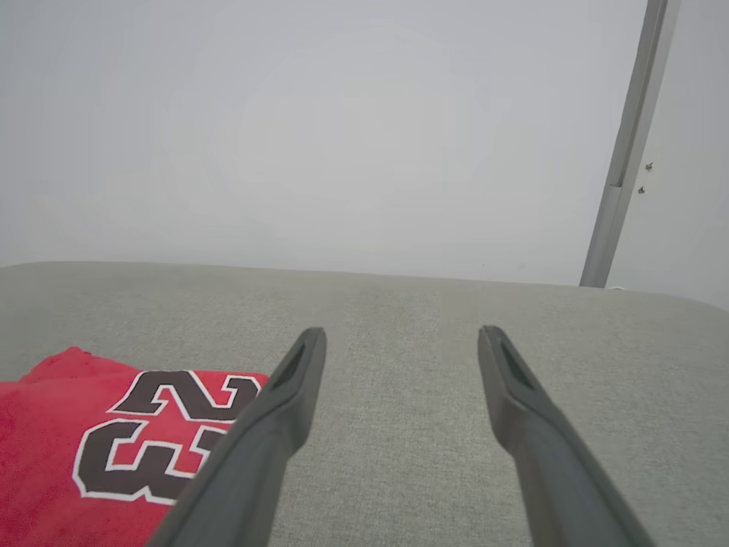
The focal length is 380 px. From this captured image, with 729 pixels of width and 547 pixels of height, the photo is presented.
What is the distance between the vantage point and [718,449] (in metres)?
0.22

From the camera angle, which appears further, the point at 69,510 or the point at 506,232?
the point at 506,232

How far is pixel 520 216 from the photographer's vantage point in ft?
1.97

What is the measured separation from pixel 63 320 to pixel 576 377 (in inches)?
19.86

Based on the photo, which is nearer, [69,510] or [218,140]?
[69,510]

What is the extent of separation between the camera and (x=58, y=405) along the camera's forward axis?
0.745 ft

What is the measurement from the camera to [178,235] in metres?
0.69

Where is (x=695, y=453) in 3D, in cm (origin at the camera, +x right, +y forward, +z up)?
(21.6, 22.2, -11.8)

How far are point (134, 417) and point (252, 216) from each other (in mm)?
475

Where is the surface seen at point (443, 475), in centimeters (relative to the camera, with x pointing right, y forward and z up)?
(4.8, 22.4, -12.3)

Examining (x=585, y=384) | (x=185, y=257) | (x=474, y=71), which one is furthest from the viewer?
(x=185, y=257)

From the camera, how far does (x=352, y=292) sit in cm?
42.6

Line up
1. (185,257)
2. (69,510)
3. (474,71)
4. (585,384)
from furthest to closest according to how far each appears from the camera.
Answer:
(185,257) > (474,71) > (585,384) > (69,510)

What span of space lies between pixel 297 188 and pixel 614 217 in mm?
531

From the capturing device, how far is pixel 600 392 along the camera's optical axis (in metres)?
0.28

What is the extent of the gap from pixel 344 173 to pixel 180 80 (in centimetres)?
27.6

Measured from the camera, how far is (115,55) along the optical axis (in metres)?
0.56

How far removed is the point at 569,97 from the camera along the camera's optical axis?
51.4 cm

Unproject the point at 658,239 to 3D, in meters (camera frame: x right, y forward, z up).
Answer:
(0.513, 0.607, 0.059)

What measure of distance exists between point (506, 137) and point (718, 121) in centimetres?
33.4

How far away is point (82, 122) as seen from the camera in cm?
62.0

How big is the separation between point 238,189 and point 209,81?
0.16 metres

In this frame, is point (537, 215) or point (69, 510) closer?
point (69, 510)
